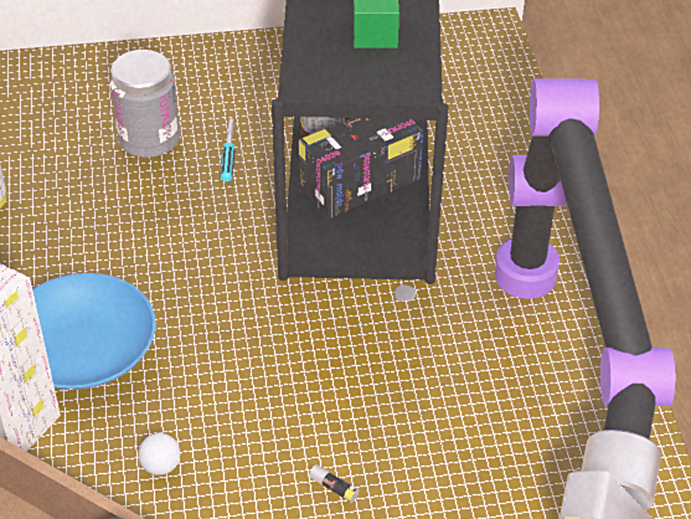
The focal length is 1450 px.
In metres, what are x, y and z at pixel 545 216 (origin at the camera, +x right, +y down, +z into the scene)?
(0.207, -0.044, 1.504)

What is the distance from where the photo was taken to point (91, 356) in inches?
59.60

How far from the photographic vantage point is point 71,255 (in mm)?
1618

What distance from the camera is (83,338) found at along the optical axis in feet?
5.02

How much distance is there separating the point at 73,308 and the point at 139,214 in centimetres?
16.0

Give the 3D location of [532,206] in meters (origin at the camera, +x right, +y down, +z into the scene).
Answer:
(0.193, -0.054, 1.493)

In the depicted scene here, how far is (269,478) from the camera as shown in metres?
1.42

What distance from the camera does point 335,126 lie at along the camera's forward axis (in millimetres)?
1628

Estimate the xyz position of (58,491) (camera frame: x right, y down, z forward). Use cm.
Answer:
(-26.0, 21.0, 133.4)

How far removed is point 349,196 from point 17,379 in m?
0.44

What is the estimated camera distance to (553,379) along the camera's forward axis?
1.50 meters

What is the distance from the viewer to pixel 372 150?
1.60m

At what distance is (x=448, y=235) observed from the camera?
164.3cm

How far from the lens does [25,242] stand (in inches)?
64.18

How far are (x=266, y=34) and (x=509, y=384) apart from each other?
63.5 cm
